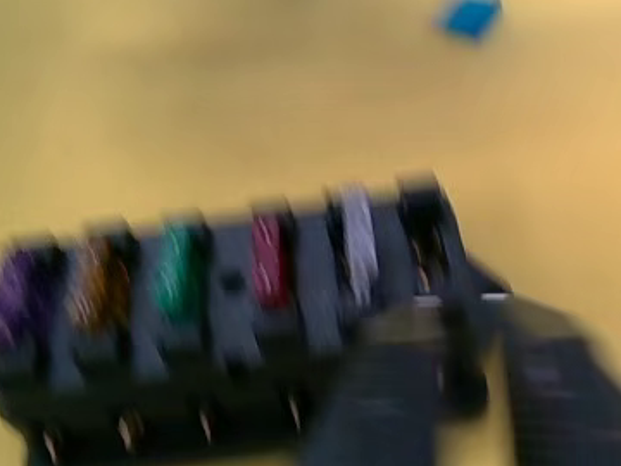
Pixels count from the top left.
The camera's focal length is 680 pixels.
Find the real distance, not the image one, between the point at <64, 371> and the point at <385, 251>.
(A) 6.6 cm
(B) 3.5 cm
A
Quick one: depth of the box seen at <223, 323>?
(A) 13.6 cm
(B) 24.4 cm
A
Estimate how far from the lens the point at <537, 361> is.
(A) 4.7 cm
(B) 7.4 cm
B
Length of the straight line joining the point at <257, 387> and the box seen at <223, 323>?
1.4 cm
Compare the depth of the point at <16, 442> and the point at <257, 387>; which is closer to the camera?
(A) the point at <257, 387>
(B) the point at <16, 442>
A
how far away is the point at <64, 371> from the camera in this shot
(A) 38.8 cm
(B) 8.1 cm
(C) 13.7 cm
(D) 23.0 cm
C
From where this photo was taken, how far away is the point at <7, 287>?
(A) 8.0 cm
(B) 25.5 cm
(C) 14.3 cm
(D) 4.5 cm
C
What's the z-distance of the point at <385, 251> from the camera?
(A) 29.8 cm
(B) 13.8 cm
B
